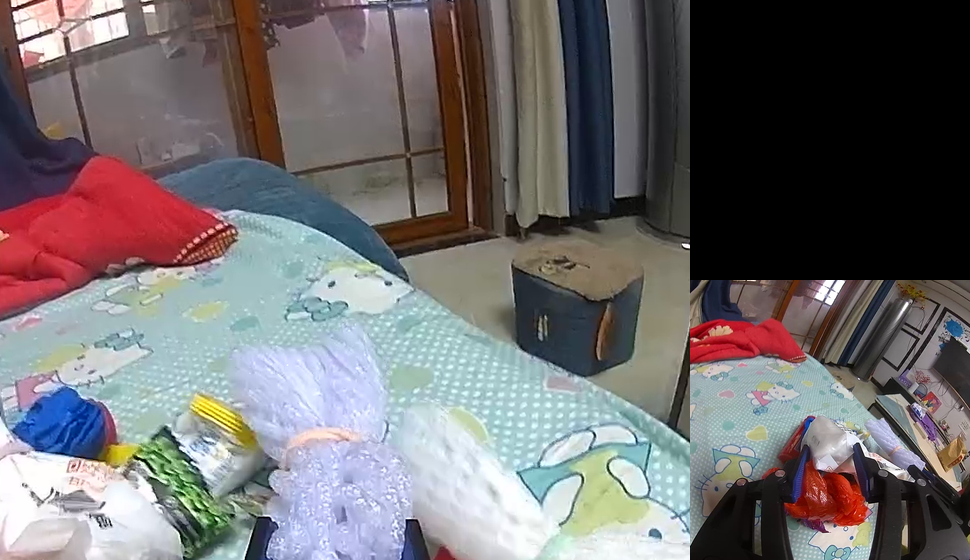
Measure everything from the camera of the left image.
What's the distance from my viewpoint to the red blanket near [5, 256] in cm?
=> 49.9 cm
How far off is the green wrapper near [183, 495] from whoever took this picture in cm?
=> 18.2 cm
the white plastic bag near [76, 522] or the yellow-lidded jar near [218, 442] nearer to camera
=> the white plastic bag
